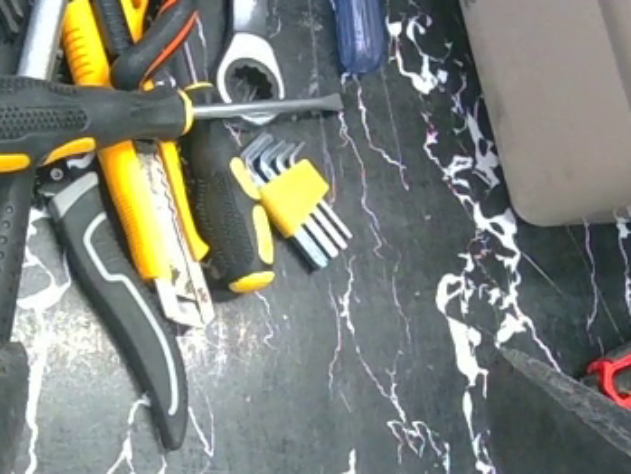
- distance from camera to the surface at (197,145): 30.5 cm
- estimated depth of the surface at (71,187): 27.8 cm
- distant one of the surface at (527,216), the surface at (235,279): The surface at (527,216)
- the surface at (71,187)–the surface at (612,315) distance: 29.0 cm
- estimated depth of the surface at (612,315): 42.1 cm
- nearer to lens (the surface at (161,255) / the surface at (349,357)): The surface at (161,255)
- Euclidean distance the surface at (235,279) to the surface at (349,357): 6.7 cm
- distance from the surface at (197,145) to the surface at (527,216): 17.5 cm
